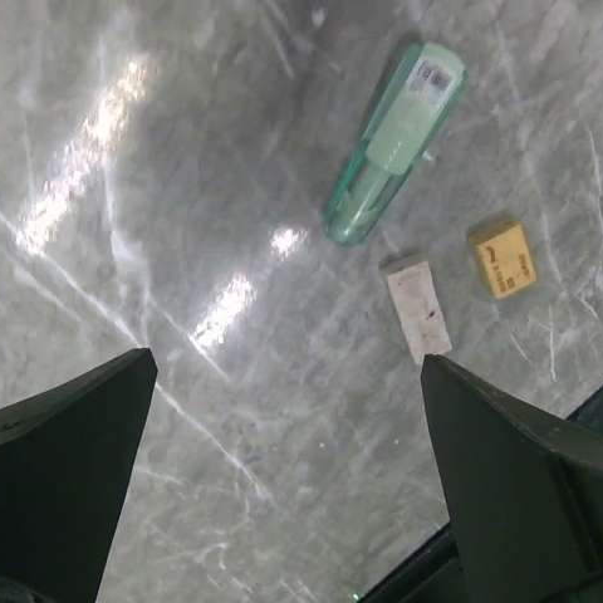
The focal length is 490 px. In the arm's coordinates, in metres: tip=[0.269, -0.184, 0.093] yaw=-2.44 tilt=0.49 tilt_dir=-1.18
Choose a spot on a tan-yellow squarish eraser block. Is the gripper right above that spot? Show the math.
Tan-yellow squarish eraser block: pixel (499, 244)
Spot straight below the gripper: (265, 270)
Gap right in the image ≈ 0.105 m
Gap up in the image ≈ 0.012 m
Image right, in the arm's axes = (cos(yaw), sin(yaw)) = (cos(-2.44), sin(-2.44)) = (-0.764, -0.645)
Image up, in the arm's axes = (-sin(yaw), cos(yaw)) = (0.645, -0.764)
Move = gap right * image right + gap up * image up = 0.105 * (-0.764, -0.645) + 0.012 * (0.645, -0.764) = (-0.072, -0.077) m
Target = tip + move = (0.269, -0.184) + (-0.072, -0.077) = (0.197, -0.261) m
Distance to move = sqrt((-0.072)^2 + (-0.077)^2) = 0.105 m
Lined up (within 0.02 m)? 0.105 >= 0.02, so no
